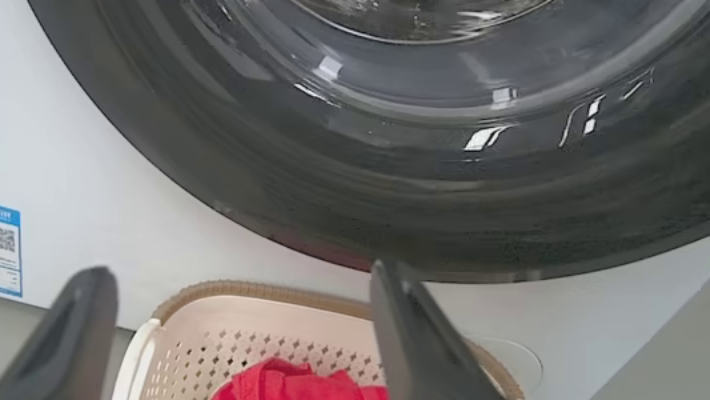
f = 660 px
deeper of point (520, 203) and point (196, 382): point (196, 382)
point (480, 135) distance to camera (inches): 16.3
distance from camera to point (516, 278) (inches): 17.9
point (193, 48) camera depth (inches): 14.5
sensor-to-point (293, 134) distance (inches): 16.0
